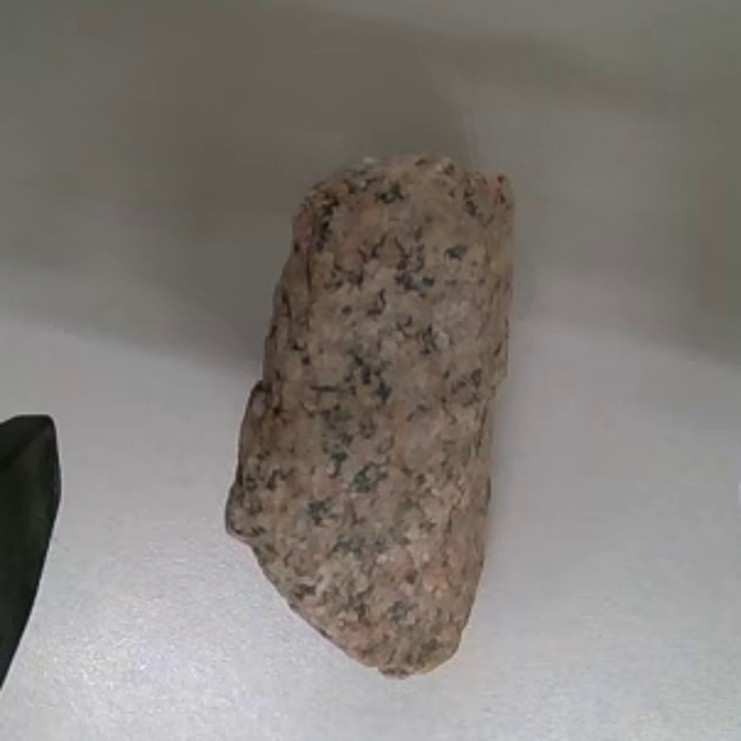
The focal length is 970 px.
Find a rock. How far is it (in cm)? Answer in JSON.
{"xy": [361, 489], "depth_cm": 10.9}
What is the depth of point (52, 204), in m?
0.145
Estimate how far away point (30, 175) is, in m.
0.145
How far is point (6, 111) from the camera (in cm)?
14.5
